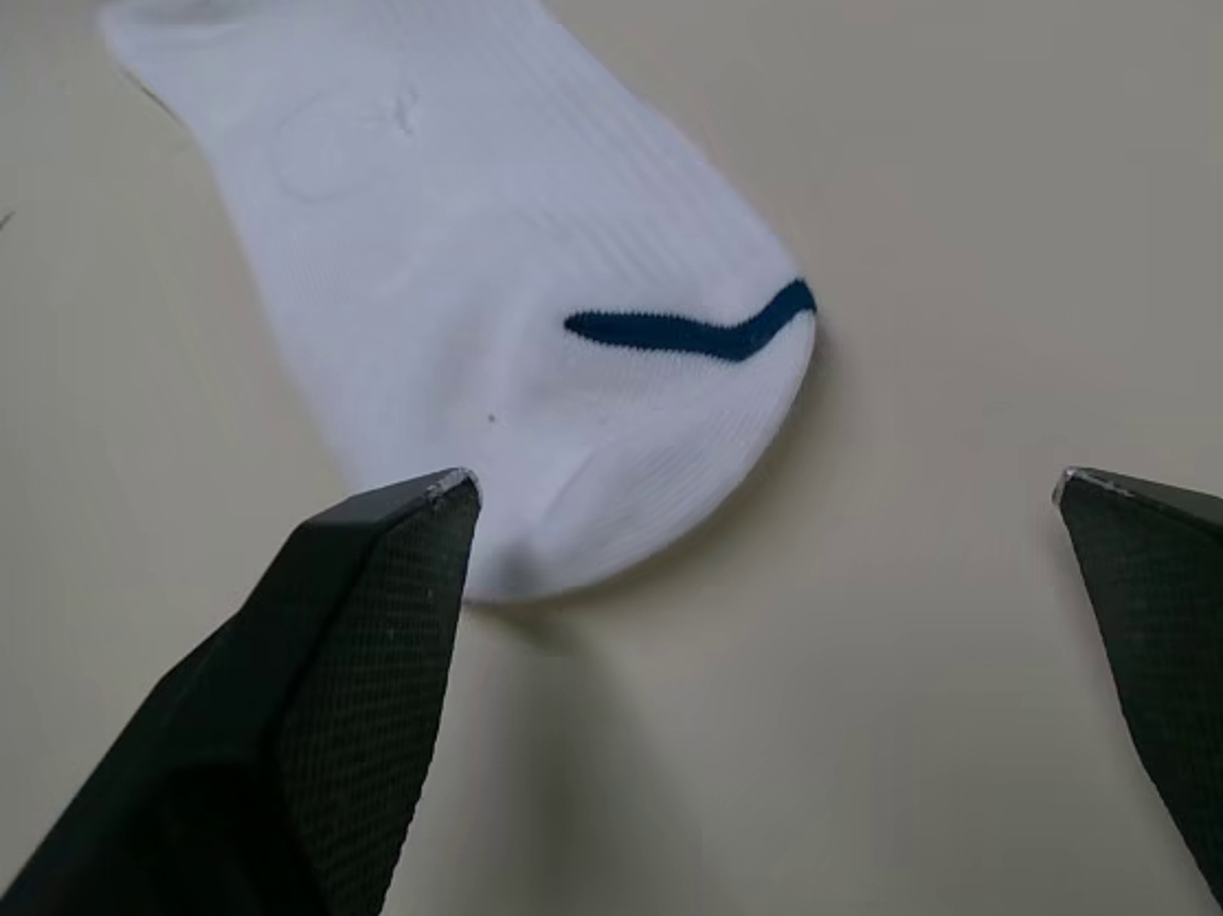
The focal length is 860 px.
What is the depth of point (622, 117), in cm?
17.2
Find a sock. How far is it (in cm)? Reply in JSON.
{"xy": [519, 288], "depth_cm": 14.0}
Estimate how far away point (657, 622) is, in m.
0.115
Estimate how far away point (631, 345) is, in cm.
13.0
